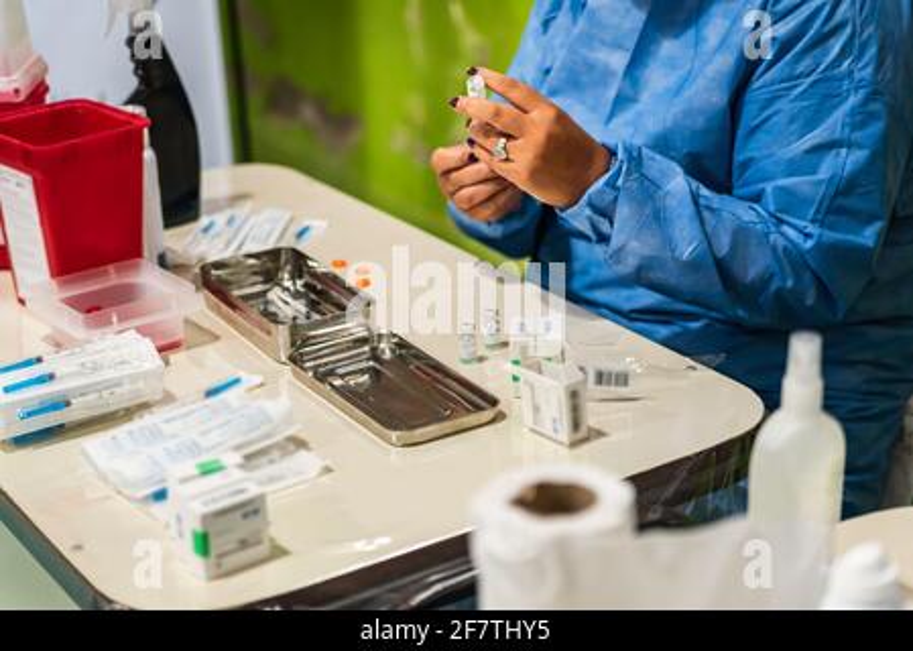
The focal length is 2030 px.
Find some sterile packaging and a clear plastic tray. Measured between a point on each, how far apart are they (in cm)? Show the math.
Sterile packaging: at (186, 440), depth ≈ 161.8 cm
Clear plastic tray: at (116, 304), depth ≈ 192.2 cm
Gap across the image ≈ 15.4 cm
Depth gap = 192.2 - 161.8 = 30.4 cm
Total distance = √(gap across the image² + depth gap²) = √(15.4² + 30.4²) = 34.1 cm
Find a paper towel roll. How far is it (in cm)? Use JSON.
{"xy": [550, 536], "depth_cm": 121.7}
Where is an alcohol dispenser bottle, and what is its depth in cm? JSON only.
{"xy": [167, 123], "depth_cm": 219.2}
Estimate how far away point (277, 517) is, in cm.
157.4
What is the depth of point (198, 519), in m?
1.467
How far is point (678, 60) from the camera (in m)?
1.950
